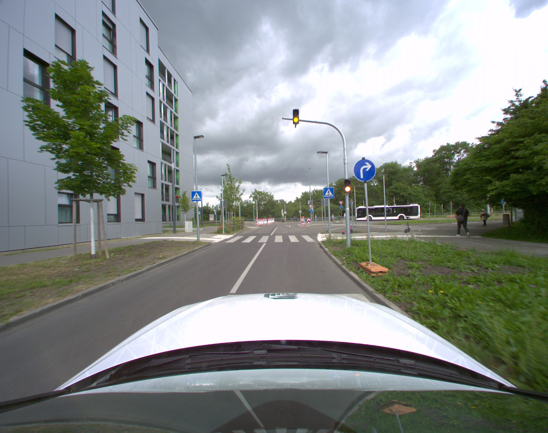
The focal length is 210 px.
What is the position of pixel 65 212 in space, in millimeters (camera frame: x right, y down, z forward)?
(-11492, -134, 11079)

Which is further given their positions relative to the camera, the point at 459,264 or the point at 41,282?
the point at 459,264

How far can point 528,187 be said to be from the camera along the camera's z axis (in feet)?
25.2

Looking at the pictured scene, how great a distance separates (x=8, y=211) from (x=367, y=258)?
46.4 feet

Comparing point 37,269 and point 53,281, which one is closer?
point 53,281

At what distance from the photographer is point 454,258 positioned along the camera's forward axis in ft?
17.7

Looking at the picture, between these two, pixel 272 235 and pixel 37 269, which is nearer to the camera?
pixel 37 269

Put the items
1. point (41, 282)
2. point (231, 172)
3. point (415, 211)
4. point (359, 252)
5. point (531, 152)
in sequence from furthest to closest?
point (415, 211) > point (231, 172) > point (531, 152) > point (359, 252) > point (41, 282)

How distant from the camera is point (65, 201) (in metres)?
11.0

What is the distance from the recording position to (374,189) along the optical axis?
79.6 meters

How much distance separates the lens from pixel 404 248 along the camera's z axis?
6.71m

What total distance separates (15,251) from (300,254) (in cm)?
1189

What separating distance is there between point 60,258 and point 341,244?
10.8 m

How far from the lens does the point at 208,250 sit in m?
9.44

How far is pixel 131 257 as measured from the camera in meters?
7.20

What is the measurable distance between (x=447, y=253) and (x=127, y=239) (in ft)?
54.1

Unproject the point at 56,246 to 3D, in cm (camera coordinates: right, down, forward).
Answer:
(-1076, 151, 998)

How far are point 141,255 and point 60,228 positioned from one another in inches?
254

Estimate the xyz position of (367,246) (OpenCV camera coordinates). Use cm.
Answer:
(345, 118, 785)

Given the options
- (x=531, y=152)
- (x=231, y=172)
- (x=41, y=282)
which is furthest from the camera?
(x=231, y=172)

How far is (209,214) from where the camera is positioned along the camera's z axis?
7088 cm

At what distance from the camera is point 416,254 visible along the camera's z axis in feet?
20.3

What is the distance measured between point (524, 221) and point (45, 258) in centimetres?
2494
